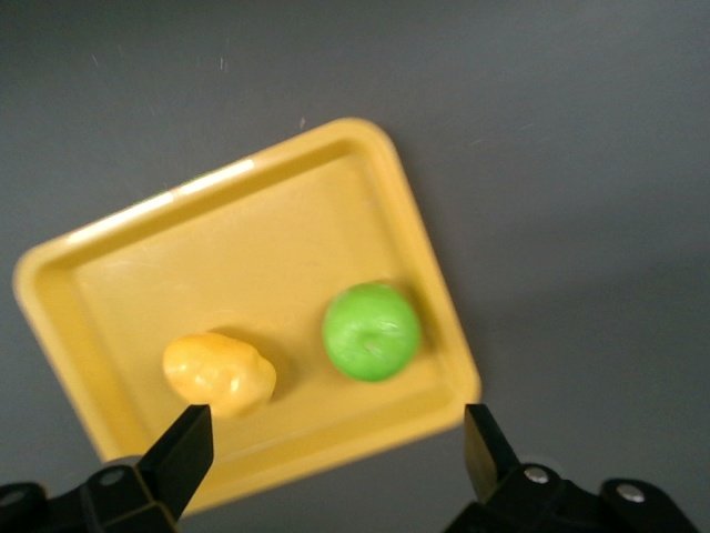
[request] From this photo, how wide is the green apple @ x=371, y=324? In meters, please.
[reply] 0.069
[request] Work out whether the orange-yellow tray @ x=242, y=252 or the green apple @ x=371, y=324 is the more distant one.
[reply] orange-yellow tray
